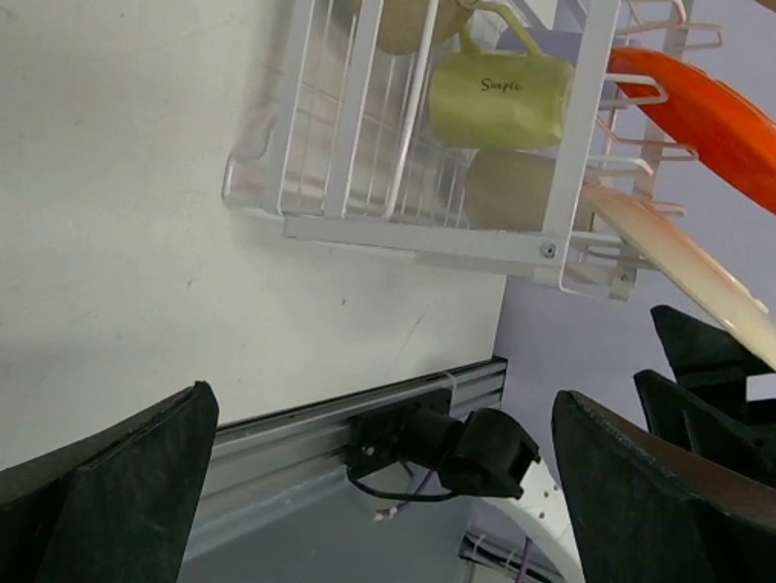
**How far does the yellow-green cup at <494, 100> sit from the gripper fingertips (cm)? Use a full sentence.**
The separation between the fingertips and the yellow-green cup at <494, 100> measures 40.0 cm.

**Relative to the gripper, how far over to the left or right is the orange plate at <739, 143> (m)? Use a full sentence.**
The off-center distance of the orange plate at <739, 143> from the gripper centerline is 0.159 m right.

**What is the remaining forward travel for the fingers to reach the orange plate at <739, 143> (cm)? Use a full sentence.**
Measured along the approach axis, the fingertips are short of the orange plate at <739, 143> by 16.3 cm.

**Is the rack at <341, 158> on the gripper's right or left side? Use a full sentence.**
In this image, the rack at <341, 158> sits on the gripper's left.

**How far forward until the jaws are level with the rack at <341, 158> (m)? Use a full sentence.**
Along the tool axis, the rack at <341, 158> sits beyond the tool tip by 0.218 m.

